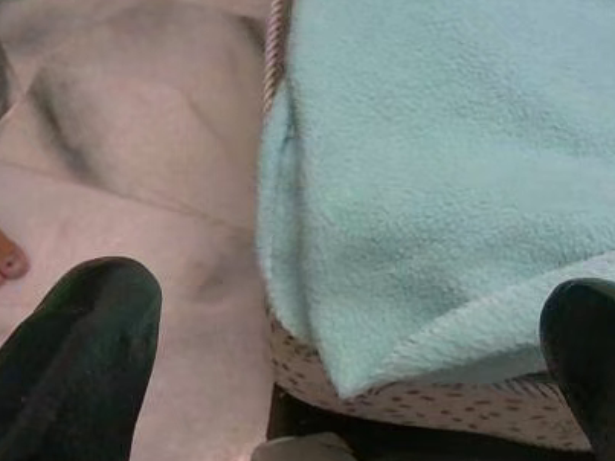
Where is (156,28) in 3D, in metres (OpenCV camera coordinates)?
(-0.204, -0.274, 0.860)

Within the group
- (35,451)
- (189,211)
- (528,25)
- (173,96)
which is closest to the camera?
(35,451)

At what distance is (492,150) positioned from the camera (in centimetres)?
23.3

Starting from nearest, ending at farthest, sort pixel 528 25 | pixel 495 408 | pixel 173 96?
pixel 528 25 → pixel 495 408 → pixel 173 96

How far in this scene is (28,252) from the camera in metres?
0.707

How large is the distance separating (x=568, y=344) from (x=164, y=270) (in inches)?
24.93

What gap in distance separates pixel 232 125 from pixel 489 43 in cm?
56.7

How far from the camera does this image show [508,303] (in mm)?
206

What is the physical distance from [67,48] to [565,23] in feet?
2.383

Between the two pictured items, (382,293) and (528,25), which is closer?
(382,293)

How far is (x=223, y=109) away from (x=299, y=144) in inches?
23.41

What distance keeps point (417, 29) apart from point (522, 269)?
0.111 meters

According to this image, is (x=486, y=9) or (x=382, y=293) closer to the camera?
(x=382, y=293)

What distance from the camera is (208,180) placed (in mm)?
756

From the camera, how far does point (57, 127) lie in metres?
0.780

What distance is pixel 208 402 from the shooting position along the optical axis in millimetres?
627

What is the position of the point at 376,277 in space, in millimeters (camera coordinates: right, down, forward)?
(25, 17, 220)

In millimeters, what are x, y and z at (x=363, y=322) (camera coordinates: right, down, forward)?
(20, 33, 219)

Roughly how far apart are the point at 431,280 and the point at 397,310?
16 millimetres

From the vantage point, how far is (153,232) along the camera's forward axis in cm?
72.0

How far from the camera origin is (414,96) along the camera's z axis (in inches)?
9.57

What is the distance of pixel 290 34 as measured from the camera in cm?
25.8

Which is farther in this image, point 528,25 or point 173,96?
point 173,96
